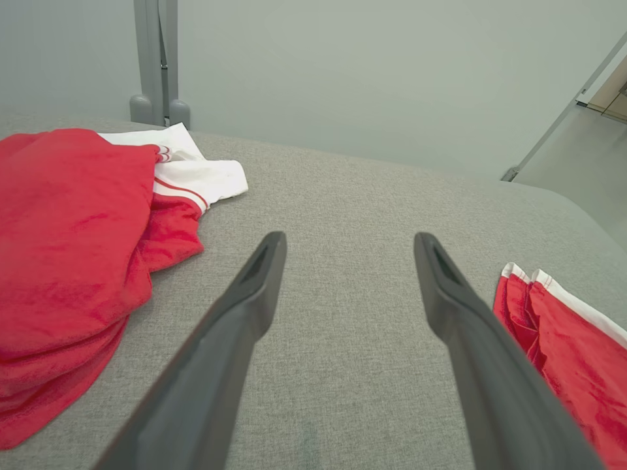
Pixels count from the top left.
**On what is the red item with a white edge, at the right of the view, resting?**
It is resting on the flat, textured surface.

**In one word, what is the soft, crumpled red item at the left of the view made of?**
Fabric

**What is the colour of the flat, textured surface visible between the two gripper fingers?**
Grey

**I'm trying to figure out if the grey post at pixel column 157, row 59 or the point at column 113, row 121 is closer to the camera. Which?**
the point at column 113, row 121

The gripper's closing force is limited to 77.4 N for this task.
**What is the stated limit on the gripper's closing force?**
77.4 N

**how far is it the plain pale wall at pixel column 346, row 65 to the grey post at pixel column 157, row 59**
351 mm

